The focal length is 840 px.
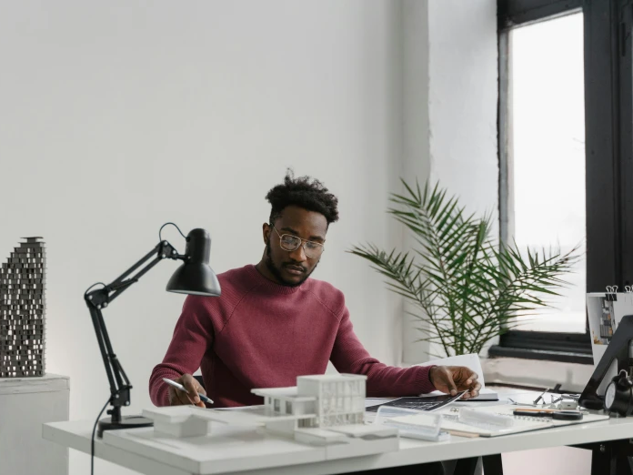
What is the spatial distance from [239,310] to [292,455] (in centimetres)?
111

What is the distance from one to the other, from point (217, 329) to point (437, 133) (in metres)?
2.22

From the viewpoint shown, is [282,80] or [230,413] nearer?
[230,413]

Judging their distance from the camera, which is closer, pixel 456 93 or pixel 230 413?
pixel 230 413

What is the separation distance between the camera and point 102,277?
3565mm

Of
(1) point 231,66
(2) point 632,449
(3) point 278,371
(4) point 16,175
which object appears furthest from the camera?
(1) point 231,66

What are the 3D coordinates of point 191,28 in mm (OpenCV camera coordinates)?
(-579, -966, 3868)

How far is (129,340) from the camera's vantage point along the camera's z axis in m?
3.63

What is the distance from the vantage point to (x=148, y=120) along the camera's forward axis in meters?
3.72

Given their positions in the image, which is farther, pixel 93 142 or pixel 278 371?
pixel 93 142

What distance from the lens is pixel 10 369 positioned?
312 cm

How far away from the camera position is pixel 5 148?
335 centimetres

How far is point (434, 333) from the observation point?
4289 millimetres

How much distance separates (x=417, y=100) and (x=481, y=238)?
3.13 feet

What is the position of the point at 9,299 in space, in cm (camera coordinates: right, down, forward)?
(-116, 23, 314)

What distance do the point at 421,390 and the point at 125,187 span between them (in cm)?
175

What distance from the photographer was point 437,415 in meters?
1.97

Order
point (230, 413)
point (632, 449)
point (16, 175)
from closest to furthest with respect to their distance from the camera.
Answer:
point (230, 413) < point (632, 449) < point (16, 175)

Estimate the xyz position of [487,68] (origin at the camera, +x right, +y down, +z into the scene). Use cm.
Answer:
(93, -91, 454)

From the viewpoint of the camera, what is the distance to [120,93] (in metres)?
3.65

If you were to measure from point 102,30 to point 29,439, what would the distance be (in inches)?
68.2

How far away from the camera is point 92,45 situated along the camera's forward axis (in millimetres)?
3590

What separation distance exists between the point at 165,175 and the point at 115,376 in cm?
204
